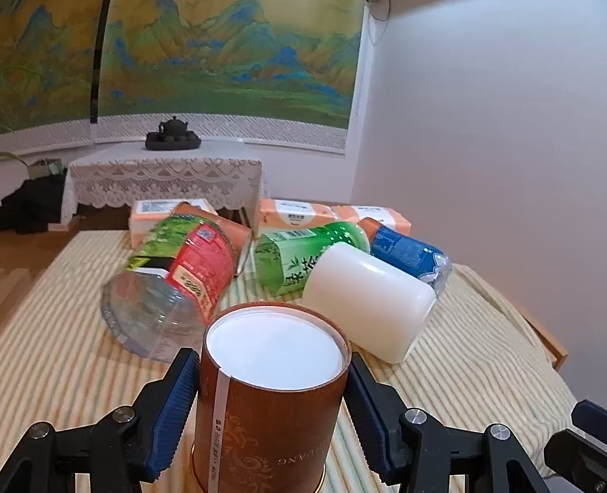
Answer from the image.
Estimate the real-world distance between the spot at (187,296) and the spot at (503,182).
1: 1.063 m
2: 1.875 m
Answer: 1
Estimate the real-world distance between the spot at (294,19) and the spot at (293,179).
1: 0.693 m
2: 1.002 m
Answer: 2
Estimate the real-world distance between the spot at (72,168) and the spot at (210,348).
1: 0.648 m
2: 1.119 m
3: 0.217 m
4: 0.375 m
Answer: 2
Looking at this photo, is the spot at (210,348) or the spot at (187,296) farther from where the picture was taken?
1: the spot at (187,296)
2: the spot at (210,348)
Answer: 1
